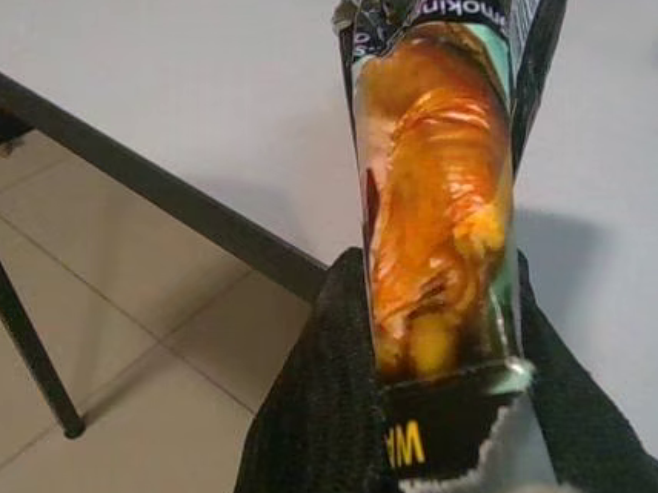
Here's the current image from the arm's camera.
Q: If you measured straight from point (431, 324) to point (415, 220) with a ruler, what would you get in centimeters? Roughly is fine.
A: 1 cm
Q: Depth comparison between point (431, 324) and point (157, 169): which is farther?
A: point (157, 169)
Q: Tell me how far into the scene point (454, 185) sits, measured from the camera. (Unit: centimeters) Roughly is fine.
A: 6 cm
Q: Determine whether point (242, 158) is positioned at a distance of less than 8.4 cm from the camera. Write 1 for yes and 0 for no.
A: 0
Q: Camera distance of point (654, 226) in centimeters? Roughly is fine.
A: 17 cm
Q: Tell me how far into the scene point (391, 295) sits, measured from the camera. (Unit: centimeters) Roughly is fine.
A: 6 cm
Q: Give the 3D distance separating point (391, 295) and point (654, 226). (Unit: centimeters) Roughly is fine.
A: 13 cm
